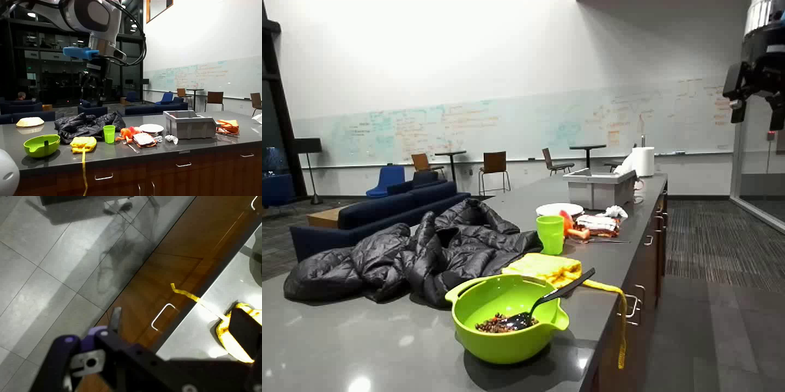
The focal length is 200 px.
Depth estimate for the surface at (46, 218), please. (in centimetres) 131.2cm
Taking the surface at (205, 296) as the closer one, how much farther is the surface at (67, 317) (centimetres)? 93.1cm
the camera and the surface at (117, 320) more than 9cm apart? Yes
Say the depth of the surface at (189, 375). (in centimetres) 7.8cm
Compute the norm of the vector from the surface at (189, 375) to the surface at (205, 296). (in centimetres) 52.4cm
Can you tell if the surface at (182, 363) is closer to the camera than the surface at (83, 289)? Yes
